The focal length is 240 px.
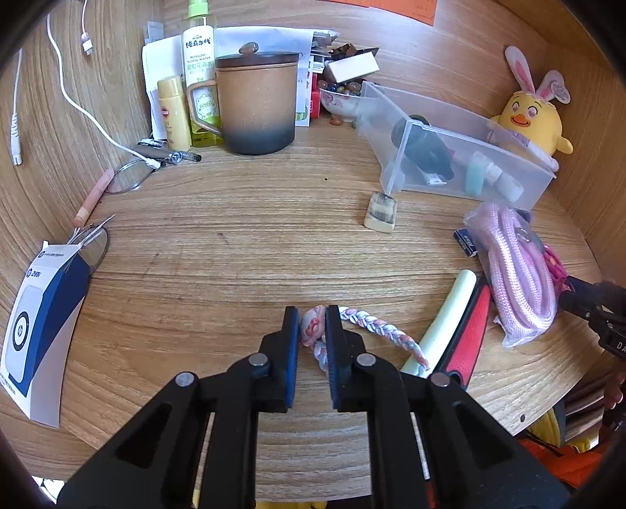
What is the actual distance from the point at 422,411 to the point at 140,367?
14.7cm

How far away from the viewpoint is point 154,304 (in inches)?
5.21

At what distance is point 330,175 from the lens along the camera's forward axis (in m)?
0.233

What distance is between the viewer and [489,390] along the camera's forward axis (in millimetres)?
105

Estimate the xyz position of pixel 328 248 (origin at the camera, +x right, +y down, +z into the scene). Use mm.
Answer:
(11, -4, 173)

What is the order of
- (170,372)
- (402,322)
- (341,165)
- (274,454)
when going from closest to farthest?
(274,454) < (170,372) < (402,322) < (341,165)

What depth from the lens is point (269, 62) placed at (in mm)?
168

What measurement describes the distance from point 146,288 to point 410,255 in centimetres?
19.6

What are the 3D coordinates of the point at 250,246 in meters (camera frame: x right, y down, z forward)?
(-0.045, -0.005, 0.169)

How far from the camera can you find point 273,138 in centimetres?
23.9

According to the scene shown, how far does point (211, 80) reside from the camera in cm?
19.4

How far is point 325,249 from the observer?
172 mm

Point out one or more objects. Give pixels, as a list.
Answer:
- braided bracelet (375, 325)

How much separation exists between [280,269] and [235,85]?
0.181m

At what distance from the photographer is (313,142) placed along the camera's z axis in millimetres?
282

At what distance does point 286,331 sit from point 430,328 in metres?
0.086

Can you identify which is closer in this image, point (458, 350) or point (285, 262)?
point (458, 350)

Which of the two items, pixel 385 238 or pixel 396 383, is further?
pixel 385 238
